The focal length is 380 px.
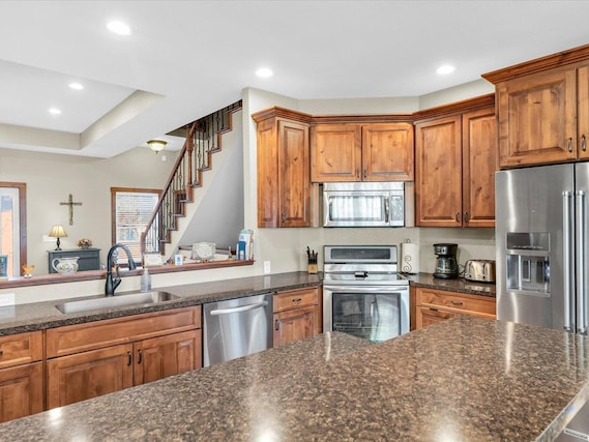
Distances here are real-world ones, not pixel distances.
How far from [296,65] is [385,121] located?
1053 mm

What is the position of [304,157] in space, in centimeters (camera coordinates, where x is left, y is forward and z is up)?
(-10, 365, 60)

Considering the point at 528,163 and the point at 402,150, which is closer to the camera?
the point at 528,163

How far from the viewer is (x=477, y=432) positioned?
0.69 metres

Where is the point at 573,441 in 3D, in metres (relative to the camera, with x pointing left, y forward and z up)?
(-1.64, 2.22, -1.30)

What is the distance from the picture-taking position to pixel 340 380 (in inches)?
36.6

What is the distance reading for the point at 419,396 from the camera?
0.84 metres

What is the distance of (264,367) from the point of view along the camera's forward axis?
1.41m

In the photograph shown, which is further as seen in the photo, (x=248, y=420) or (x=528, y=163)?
(x=528, y=163)

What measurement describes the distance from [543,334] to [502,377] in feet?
1.66

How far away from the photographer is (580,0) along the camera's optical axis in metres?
2.12

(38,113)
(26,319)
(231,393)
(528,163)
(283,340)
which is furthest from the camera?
(38,113)

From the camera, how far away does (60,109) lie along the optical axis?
4.95 m

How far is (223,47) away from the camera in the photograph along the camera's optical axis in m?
2.75

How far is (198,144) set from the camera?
17.7 ft

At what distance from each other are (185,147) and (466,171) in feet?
12.4

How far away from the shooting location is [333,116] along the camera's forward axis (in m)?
3.64

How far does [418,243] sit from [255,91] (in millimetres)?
2192

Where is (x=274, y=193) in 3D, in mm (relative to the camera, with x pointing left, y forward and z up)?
(176, 3476, 252)

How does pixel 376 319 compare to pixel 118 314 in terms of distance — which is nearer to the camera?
pixel 118 314

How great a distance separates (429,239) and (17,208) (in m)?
6.67

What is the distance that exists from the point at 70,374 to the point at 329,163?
258cm

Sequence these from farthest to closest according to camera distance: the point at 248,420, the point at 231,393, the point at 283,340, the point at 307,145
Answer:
the point at 307,145 → the point at 283,340 → the point at 231,393 → the point at 248,420
